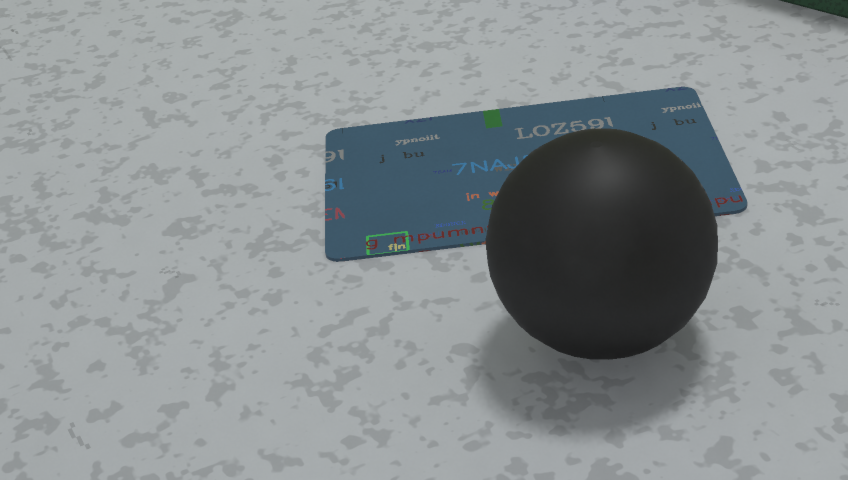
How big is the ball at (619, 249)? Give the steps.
Real size ≈ 3.8 cm
Endpoints: (492, 207), (711, 280)
Size in pixels = √((711 − 492)² + (280 − 207)²) = 231 px
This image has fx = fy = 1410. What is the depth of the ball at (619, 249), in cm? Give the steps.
Depth = focal length × real size ÷ size in pixels = 1410 × 3.8 ÷ 231 = 23.2 cm
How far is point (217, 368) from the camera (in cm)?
26.0
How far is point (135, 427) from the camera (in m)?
0.248
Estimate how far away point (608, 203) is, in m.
0.226
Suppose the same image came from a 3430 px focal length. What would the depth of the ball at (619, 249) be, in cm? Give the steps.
Depth = focal length × real size ÷ size in pixels = 3430 × 3.8 ÷ 231 = 56.4 cm
